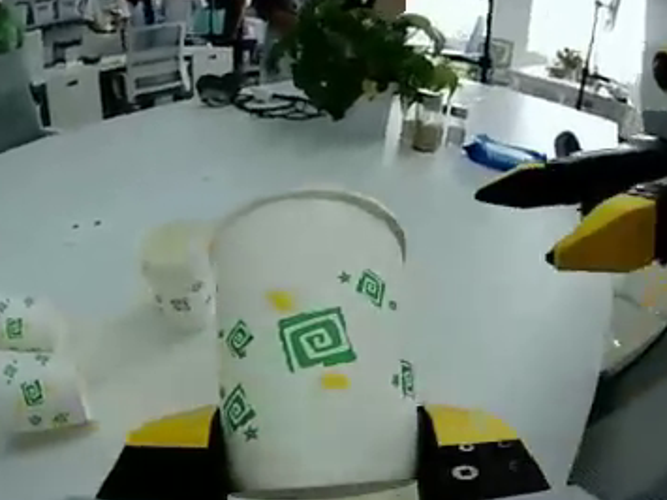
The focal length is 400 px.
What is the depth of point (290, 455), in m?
0.076
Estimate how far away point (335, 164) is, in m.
0.704
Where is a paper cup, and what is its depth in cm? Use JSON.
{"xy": [316, 382], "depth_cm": 8.5}
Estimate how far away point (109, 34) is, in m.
3.457
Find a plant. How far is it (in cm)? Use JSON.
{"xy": [346, 53], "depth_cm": 68.0}
